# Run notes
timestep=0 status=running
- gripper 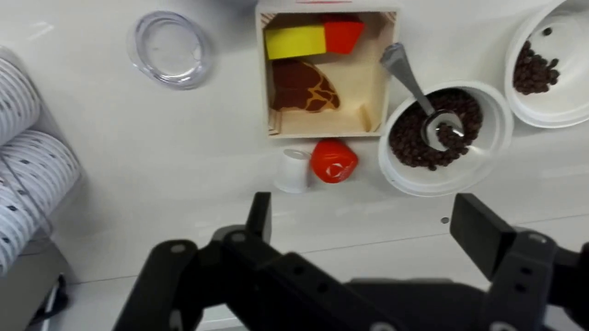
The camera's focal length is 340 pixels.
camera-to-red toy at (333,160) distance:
40.6 cm
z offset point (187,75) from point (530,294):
30.2 cm
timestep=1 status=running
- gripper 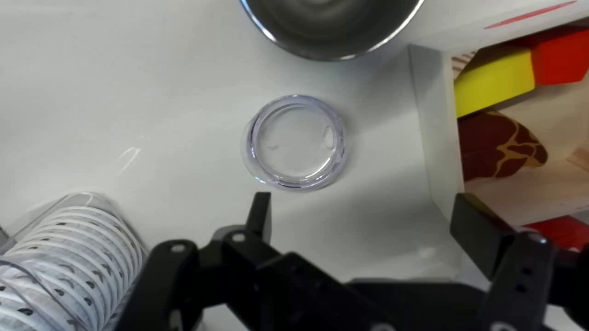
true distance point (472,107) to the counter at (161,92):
22.1 cm
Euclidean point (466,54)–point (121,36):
22.4 cm
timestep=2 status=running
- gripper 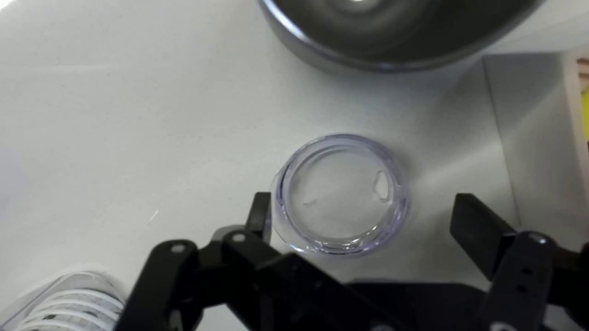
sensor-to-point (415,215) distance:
21.0 cm
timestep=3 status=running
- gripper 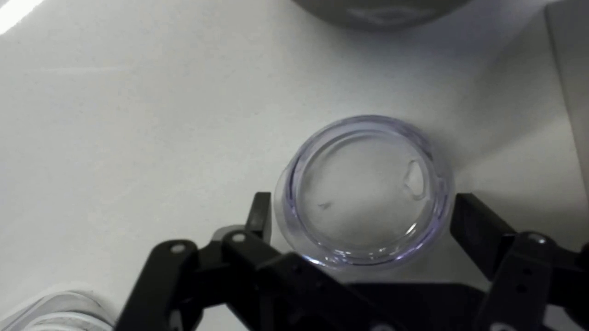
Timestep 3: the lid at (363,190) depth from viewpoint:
16.8 cm
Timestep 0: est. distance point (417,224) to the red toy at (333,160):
22.1 cm
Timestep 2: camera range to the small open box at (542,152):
15.8 cm
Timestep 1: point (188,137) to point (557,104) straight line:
28.6 cm
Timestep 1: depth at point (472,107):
22.8 cm
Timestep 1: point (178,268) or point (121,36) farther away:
point (121,36)
